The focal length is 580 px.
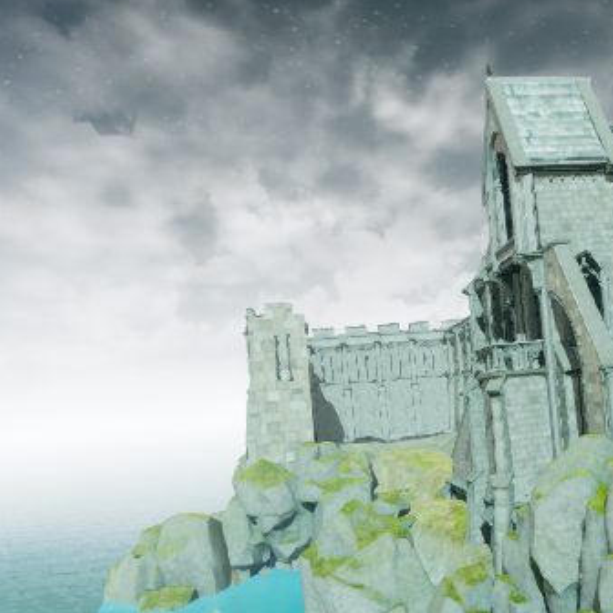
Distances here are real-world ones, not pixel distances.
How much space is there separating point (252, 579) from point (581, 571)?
31731mm

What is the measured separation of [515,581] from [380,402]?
129ft

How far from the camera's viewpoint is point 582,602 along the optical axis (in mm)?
17769

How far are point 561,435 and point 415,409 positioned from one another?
3588 cm

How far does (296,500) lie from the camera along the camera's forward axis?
147ft

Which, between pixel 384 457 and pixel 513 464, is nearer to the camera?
pixel 513 464

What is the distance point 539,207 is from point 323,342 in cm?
3754

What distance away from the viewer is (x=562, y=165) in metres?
27.7

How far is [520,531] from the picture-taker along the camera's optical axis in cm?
2193

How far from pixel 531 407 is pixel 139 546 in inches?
1304

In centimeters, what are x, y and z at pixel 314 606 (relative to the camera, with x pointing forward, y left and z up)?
(2828, -42, -1544)

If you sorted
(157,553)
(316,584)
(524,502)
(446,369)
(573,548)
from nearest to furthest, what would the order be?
(573,548) → (524,502) → (316,584) → (157,553) → (446,369)

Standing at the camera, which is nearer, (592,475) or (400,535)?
(592,475)

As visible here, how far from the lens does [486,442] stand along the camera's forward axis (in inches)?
1119

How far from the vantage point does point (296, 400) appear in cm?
4889

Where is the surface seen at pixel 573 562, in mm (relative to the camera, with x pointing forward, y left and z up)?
(18806, -9625, -9224)

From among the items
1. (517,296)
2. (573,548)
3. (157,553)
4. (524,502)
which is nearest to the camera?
(573,548)

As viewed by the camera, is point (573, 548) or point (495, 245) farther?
point (495, 245)

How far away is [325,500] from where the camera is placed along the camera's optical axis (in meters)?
42.0

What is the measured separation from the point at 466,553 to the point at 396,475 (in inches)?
623

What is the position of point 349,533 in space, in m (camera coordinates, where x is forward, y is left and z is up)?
(28.27, -2.20, -11.58)

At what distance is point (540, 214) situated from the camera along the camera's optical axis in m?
27.6

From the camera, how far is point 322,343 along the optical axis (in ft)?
207
